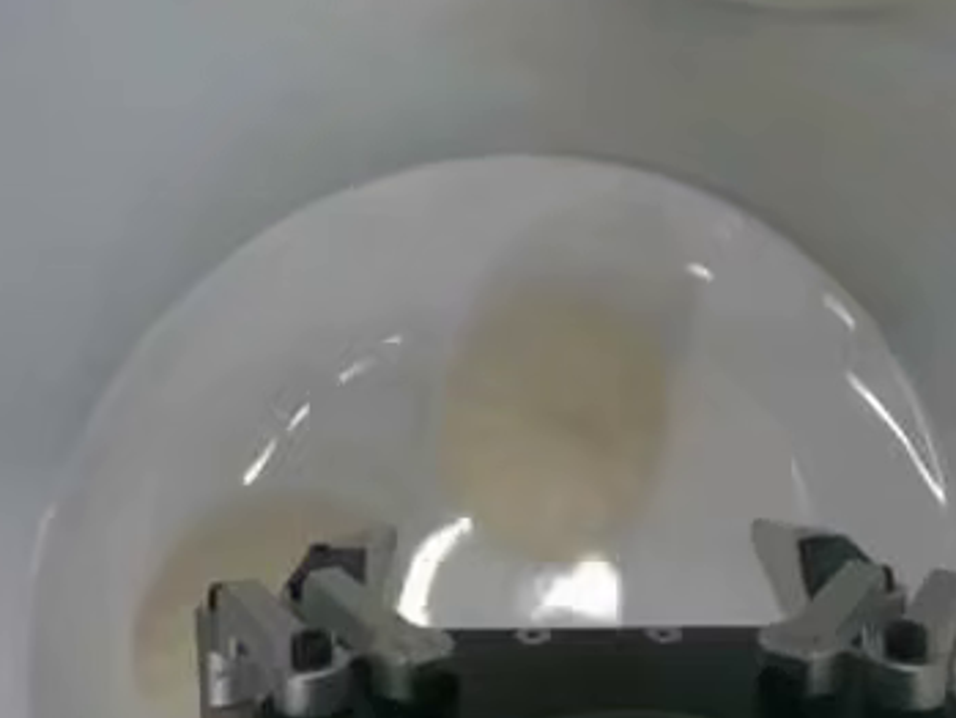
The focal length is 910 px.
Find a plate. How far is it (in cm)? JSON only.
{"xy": [275, 406], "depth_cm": 28.9}
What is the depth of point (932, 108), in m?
0.322
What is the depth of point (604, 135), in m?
0.308
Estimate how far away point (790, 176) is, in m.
0.315
